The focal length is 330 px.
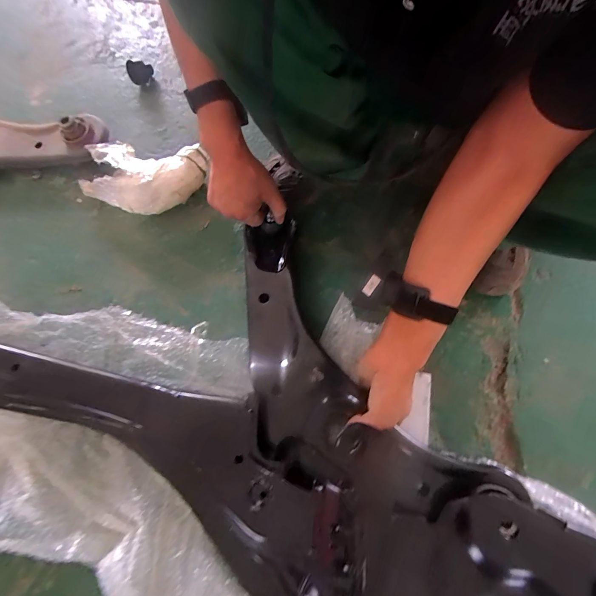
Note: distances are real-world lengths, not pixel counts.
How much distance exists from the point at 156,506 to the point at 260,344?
0.801 ft

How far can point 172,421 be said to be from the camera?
0.600m

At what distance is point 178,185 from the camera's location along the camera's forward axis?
0.560 meters

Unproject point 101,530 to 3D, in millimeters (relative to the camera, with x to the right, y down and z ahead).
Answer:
(-257, 303, 427)

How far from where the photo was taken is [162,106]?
665 millimetres

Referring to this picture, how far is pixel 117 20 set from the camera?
0.767m

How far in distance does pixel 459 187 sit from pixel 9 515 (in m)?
0.619

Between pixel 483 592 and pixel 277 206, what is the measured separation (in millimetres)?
510

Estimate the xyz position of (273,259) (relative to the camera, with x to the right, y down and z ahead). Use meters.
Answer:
(-0.039, -0.060, 0.518)

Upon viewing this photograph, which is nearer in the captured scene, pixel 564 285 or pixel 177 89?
pixel 564 285

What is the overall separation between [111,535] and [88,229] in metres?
0.487

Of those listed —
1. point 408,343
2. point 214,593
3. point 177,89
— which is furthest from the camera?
point 177,89

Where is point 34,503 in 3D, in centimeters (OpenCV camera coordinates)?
(-32.3, 25.1, 40.0)

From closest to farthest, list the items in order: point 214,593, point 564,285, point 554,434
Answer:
point 214,593 → point 554,434 → point 564,285

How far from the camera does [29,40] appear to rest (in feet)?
2.403

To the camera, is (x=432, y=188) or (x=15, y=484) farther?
(x=432, y=188)

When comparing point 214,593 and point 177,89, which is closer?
point 214,593

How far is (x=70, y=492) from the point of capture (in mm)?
424

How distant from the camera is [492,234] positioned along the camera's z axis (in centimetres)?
31.5

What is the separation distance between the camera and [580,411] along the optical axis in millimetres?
462

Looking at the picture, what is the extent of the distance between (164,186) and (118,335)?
0.256 meters

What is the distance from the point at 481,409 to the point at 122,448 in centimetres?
51.1

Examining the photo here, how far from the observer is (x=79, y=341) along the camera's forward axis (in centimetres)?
49.5
